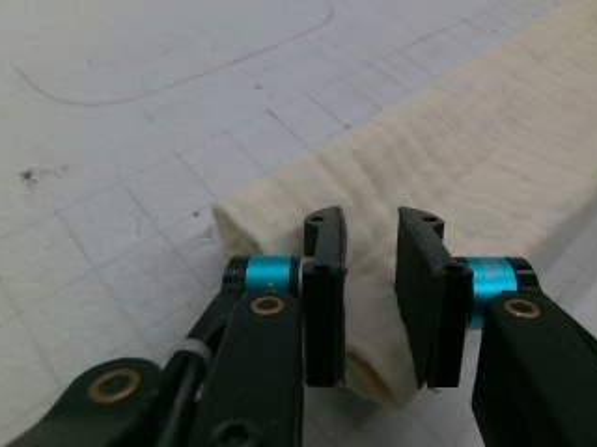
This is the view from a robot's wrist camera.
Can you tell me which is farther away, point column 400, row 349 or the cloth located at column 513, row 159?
The cloth located at column 513, row 159
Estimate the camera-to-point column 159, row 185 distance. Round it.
0.13 metres
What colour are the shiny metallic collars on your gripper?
Bright turquoise blue
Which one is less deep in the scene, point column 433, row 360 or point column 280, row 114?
Point column 433, row 360
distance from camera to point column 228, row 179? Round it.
0.14 metres
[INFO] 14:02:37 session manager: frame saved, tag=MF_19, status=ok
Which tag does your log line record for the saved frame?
MF_19
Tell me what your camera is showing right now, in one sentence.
My open black gripper is at the end of a folded cream cloth lying on a white surface marked with grid lines and a long curved line.
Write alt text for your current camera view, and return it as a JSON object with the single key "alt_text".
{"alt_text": "Two black gripper fingers over the end of a folded cream cloth on a white surface with drawn grid lines."}
